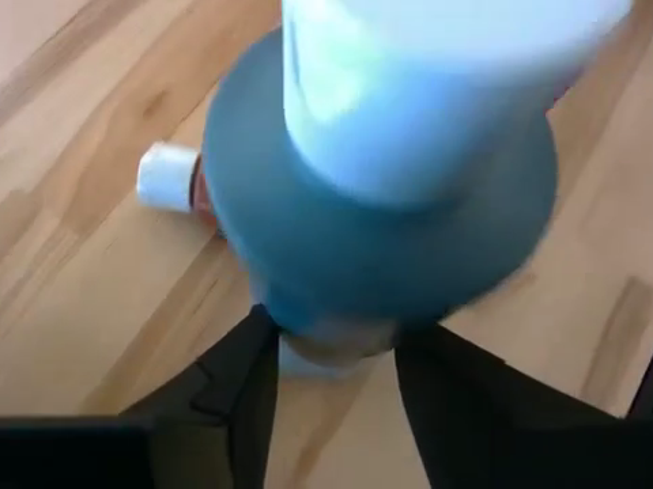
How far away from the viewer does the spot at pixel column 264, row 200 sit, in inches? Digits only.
2.5
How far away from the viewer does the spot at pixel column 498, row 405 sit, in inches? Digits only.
2.5
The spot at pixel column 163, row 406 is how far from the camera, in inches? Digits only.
2.3
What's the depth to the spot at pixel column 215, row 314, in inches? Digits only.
7.3
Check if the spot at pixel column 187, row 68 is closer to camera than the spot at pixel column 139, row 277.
no
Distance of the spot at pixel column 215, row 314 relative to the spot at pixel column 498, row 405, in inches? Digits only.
5.6
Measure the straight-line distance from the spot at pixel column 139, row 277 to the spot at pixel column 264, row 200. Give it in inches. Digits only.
5.7
